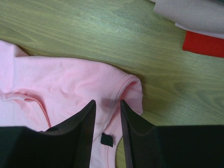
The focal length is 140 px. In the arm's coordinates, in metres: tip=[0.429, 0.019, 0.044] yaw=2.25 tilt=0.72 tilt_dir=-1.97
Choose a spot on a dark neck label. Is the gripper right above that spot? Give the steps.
Dark neck label: pixel (106, 140)
Spot straight below the gripper: (113, 97)
Gap right in the image ≈ -0.012 m
Gap up in the image ≈ -0.066 m
Image right, in the arm's axes = (cos(yaw), sin(yaw)) = (cos(2.25), sin(2.25)) = (-0.628, 0.778)
Image up, in the arm's axes = (-sin(yaw), cos(yaw)) = (-0.778, -0.628)
Move = gap right · image right + gap up · image up = -0.012 · (-0.628, 0.778) + (-0.066) · (-0.778, -0.628) = (0.059, 0.032) m
Goal = tip + move = (0.429, 0.019) + (0.059, 0.032) = (0.488, 0.051) m
Length of the move = √(0.059² + 0.032²) = 0.067 m
Lined up (within 0.02 m)? 0.067 ≥ 0.02, so no
